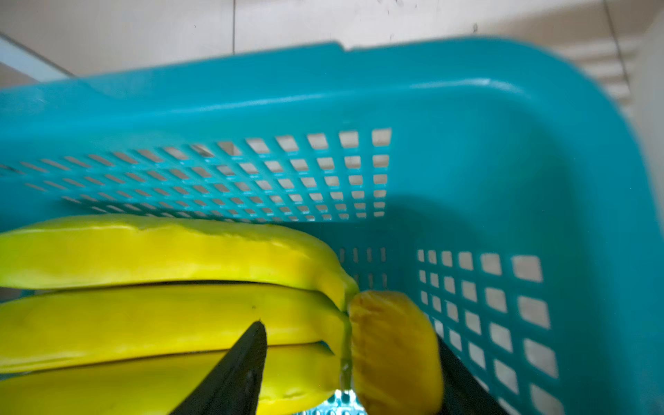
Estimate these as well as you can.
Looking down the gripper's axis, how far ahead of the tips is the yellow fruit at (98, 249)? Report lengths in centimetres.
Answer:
2.6 cm
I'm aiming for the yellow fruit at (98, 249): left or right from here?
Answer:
Left
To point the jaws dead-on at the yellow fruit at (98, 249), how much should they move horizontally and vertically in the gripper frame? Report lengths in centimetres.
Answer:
Left: 11.1 cm, up: 2.0 cm
